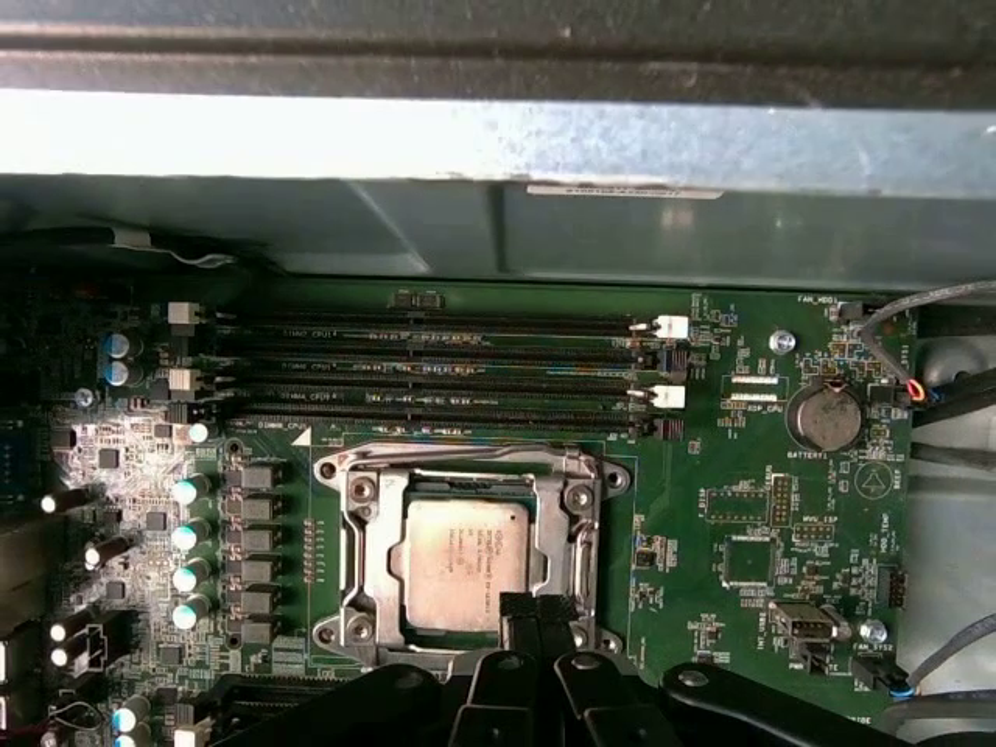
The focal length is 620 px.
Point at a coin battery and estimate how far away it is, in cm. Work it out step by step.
Position in the image: (822, 417)
Edges: (785, 415), (862, 415)
Span in pixels = 862 - 785 = 77 px
True span ≈ 2.3 cm
Distance from the camera = focal length · true span / span in pixels = 620 · 2.3 / 77 = 18.5 cm
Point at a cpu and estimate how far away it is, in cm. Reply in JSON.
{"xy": [462, 561], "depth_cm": 19.6}
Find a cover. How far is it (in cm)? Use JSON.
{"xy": [385, 540], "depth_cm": 19.7}
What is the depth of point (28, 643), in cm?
20.2
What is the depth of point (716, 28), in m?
0.05
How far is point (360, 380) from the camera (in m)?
0.20
